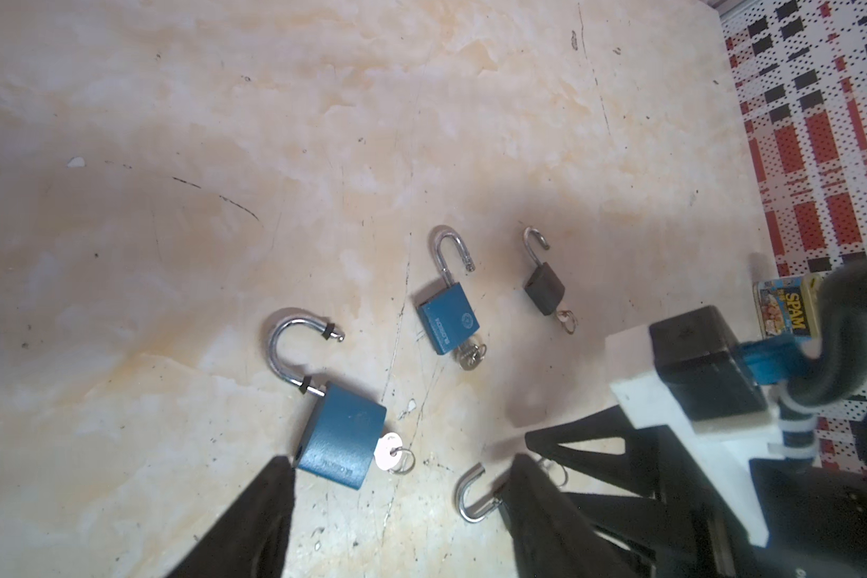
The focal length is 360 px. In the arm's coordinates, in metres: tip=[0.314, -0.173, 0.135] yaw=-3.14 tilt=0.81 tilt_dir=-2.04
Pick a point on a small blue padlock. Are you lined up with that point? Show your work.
Small blue padlock: at (447, 314)
Going straight down, the gripper lands at: (302, 420)
Gap right in the image ~ 0.091 m
Gap up in the image ~ 0.060 m
Image right, in the arm's axes = (cos(yaw), sin(yaw)) = (cos(-3.14), sin(-3.14)) = (-1.000, -0.002)
Image up, in the arm's axes = (-sin(yaw), cos(yaw)) = (0.002, -1.000)
Move = gap right * image right + gap up * image up = 0.091 * (-1.000, -0.002) + 0.060 * (0.002, -1.000) = (-0.091, -0.060) m
New position = tip + move = (0.314, -0.173) + (-0.091, -0.060) = (0.223, -0.233) m
Length of the move = sqrt((-0.091)**2 + (-0.060)**2) = 0.109 m
Lined up (within 0.02 m)? 0.109 >= 0.02, so no
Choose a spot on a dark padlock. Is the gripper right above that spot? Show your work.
Dark padlock: at (546, 289)
Going straight down, the gripper lands at: (302, 420)
Gap right in the image ~ 0.186 m
Gap up in the image ~ 0.084 m
Image right, in the arm's axes = (cos(yaw), sin(yaw)) = (cos(-3.14), sin(-3.14)) = (-1.000, -0.002)
Image up, in the arm's axes = (-sin(yaw), cos(yaw)) = (0.002, -1.000)
Move = gap right * image right + gap up * image up = 0.186 * (-1.000, -0.002) + 0.084 * (0.002, -1.000) = (-0.186, -0.084) m
New position = tip + move = (0.314, -0.173) + (-0.186, -0.084) = (0.128, -0.257) m
Length of the move = sqrt((-0.186)**2 + (-0.084)**2) = 0.204 m
Lined up (within 0.02 m)? 0.204 >= 0.02, so no
